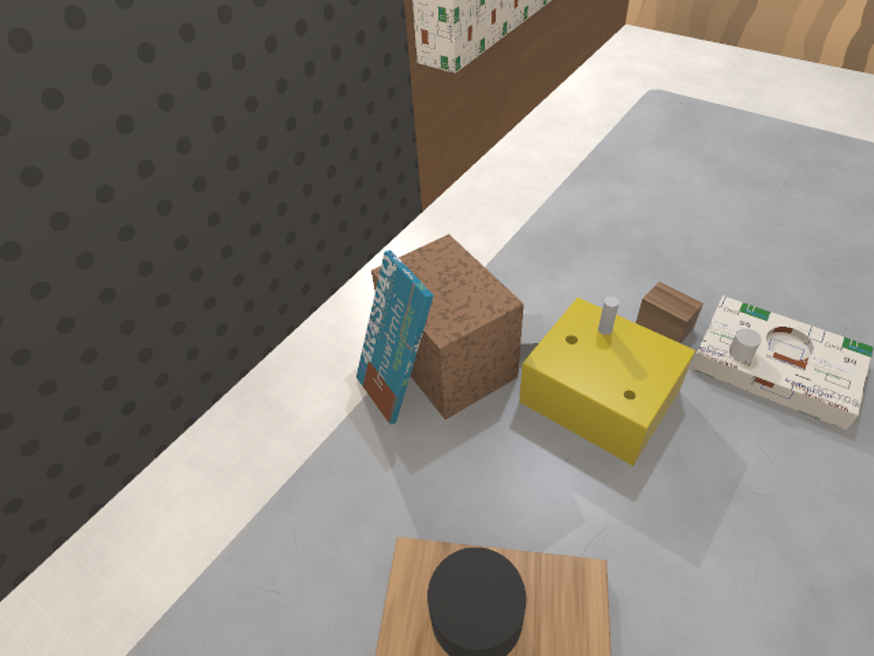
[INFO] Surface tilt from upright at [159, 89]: 0 degrees
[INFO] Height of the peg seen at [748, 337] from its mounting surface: 1.3 centimeters
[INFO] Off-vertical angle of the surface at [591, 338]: 89 degrees
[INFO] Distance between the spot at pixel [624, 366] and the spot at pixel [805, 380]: 10.5 centimeters
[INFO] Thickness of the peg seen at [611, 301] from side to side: 0.8 centimeters
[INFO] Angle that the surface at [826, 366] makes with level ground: 0 degrees
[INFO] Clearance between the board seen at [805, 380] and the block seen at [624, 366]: 1.9 centimeters
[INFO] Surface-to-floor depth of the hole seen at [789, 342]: 0.5 centimeters
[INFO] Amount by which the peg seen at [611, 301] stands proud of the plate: 2.2 centimeters
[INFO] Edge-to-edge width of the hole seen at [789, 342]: 2.5 centimeters
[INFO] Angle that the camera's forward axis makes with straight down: 42 degrees
